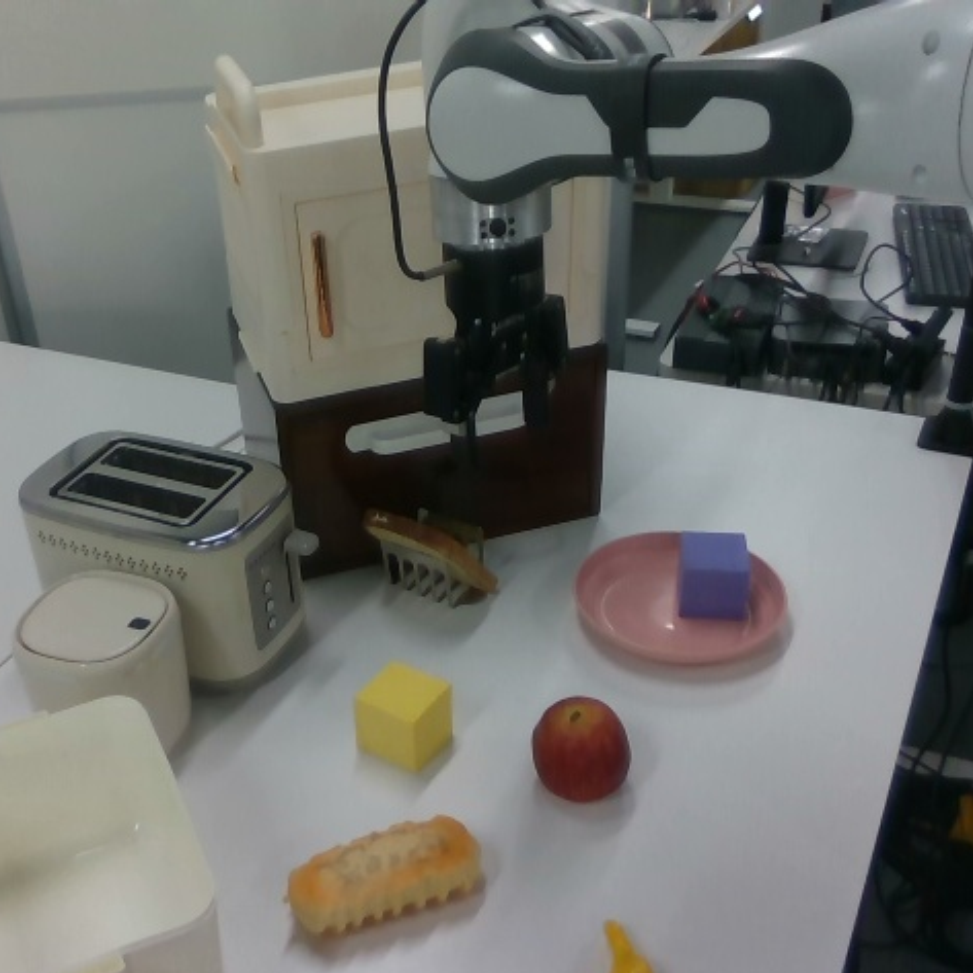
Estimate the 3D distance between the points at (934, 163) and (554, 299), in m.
0.377
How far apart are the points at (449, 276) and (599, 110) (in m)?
0.249
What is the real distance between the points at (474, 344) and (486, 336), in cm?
1.3
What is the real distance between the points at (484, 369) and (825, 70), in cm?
35.7
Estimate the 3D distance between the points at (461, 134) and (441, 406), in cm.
23.8
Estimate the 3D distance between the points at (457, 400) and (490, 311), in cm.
6.9
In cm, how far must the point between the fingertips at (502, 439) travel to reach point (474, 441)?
5.2
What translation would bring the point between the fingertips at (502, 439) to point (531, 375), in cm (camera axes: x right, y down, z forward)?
2.5, -5.2, 1.3
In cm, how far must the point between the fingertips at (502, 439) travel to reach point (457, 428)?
6.0
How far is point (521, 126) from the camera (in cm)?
73.1
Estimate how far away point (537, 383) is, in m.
1.013
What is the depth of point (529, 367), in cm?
101.5
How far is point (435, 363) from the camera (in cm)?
93.0
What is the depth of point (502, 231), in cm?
88.9
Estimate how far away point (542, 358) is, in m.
0.984
